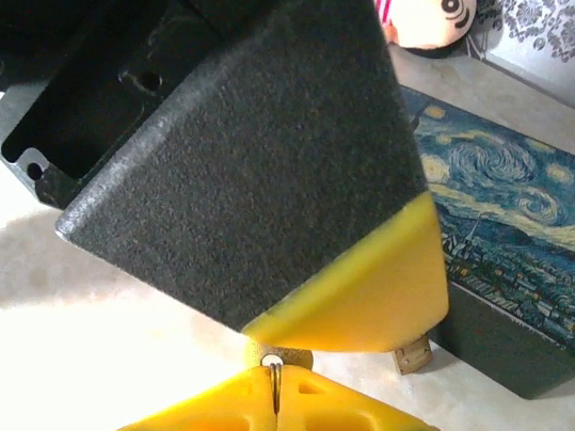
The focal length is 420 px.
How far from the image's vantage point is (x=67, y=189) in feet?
0.22

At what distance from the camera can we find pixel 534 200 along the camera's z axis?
32.5 cm

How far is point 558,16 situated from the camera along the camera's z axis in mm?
517

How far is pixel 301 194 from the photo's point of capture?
0.191 ft

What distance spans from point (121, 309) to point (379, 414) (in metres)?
0.33

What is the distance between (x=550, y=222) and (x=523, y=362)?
0.339ft

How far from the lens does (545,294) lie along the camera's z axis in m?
0.28

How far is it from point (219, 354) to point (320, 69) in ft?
1.03

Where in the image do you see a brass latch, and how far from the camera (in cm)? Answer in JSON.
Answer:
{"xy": [411, 355], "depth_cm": 31.6}

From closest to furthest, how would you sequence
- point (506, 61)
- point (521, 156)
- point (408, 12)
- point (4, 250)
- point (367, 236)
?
point (367, 236), point (521, 156), point (4, 250), point (408, 12), point (506, 61)

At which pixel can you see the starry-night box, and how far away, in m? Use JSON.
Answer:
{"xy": [509, 248], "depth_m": 0.298}

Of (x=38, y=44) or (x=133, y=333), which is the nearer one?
(x=38, y=44)

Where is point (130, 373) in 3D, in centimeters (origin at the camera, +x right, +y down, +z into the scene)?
(-12.4, 12.5, 32.0)

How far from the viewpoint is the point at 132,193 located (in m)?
0.06

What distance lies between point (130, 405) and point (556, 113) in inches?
22.16

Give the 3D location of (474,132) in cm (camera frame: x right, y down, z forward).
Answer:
(16.2, -7.2, 37.2)

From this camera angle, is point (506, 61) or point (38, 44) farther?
point (506, 61)

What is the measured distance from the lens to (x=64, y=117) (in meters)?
0.07

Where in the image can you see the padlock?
(289,355)

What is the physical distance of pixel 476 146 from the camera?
14.23 inches
